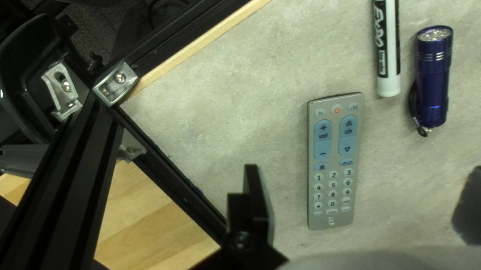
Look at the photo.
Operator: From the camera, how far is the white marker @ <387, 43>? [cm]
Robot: 27.8 centimetres
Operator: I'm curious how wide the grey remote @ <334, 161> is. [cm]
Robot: 4.8 centimetres
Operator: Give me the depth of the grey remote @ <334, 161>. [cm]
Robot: 33.6 centimetres
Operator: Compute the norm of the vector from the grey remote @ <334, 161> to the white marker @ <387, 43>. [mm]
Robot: 110 millimetres
